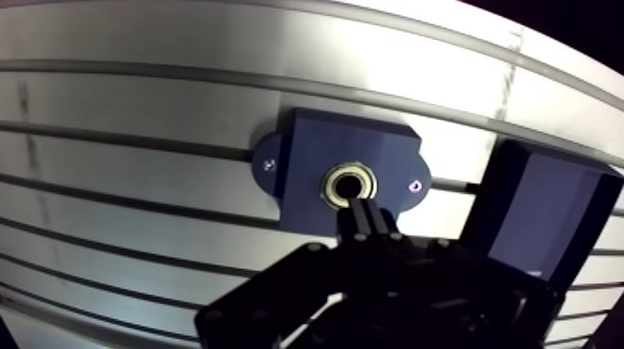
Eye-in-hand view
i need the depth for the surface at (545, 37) About 188 mm
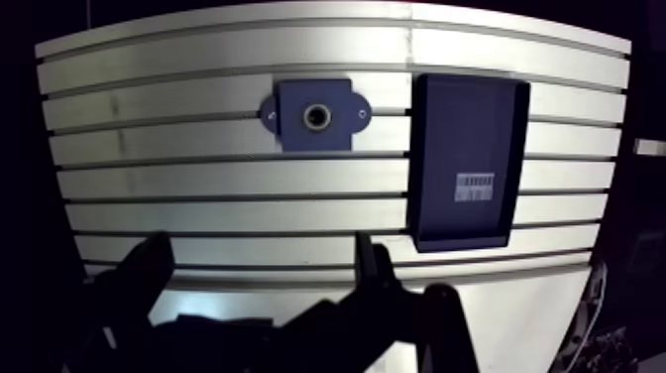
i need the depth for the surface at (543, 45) About 377 mm
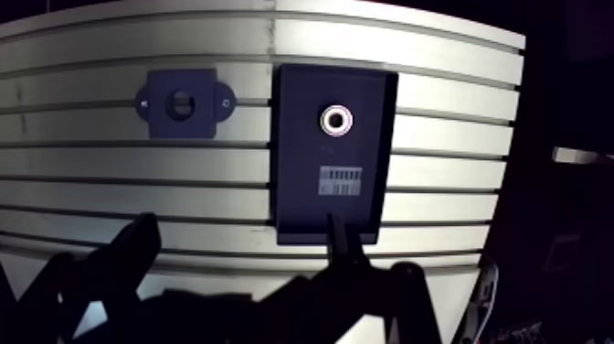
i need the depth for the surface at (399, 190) About 441 mm
